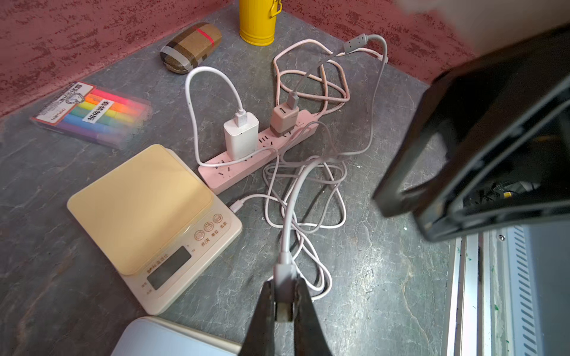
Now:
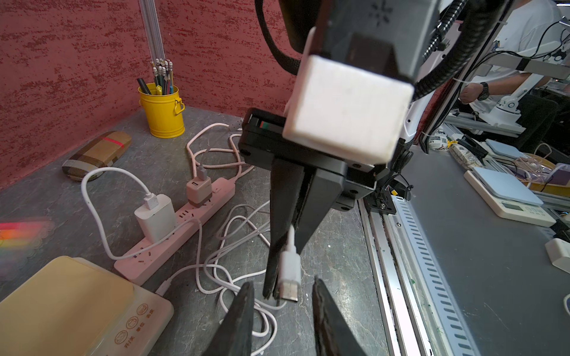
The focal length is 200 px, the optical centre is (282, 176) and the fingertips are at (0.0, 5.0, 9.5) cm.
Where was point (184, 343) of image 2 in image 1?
[246, 261]
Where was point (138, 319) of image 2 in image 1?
[214, 226]
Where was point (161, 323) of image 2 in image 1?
[231, 236]
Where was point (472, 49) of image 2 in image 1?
out of view
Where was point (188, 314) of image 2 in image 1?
[253, 237]
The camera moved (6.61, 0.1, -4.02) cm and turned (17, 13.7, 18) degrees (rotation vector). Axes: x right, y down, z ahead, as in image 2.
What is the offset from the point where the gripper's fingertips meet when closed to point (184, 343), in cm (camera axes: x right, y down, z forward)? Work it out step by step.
In image 1: (246, 261)
Lens distortion: small
Corrected for the turn = (246, 261) rotated by (-17, -13.7, -18) degrees = (228, 371)
Parallax in x = 228 - 184 = 44 px
Pixels from centre = 228 - 282 = -54 px
Depth = (focal length * move right - pixels from centre * move ahead) / parallax = (200 * 6.61 - (-54) * (-4.02)) / 44 = (1322 - 217.08) / 44 = 1104.92 / 44 = 25.1 cm
Right of the camera: about -12.3 cm
Down from the camera: about 19.7 cm
Offset = (right, down, depth) - fingertips = (-12.3, 19.7, 25.1) - (0.0, 5.0, 9.5) = (-12.3, 14.7, 15.6) cm
Would closing now pinch that exact spot? no
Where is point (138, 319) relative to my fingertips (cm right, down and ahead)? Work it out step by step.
In image 1: (214, 226)
Lens distortion: small
Corrected for the turn = (214, 226) rotated by (-17, -13.7, -18) degrees = (175, 341)
Parallax in x = 175 - 138 = 37 px
Pixels from centre = 175 - 282 = -107 px
Depth = (focal length * move right - pixels from centre * move ahead) / parallax = (200 * 6.61 - (-107) * (-4.02)) / 37 = (1322 - 430.14) / 37 = 891.86 / 37 = 24.1 cm
Right of the camera: about -17.4 cm
Down from the camera: about 16.2 cm
Offset = (right, down, depth) - fingertips = (-17.4, 16.2, 24.1) - (0.0, 5.0, 9.5) = (-17.4, 11.2, 14.6) cm
Would closing now pinch that exact spot? no
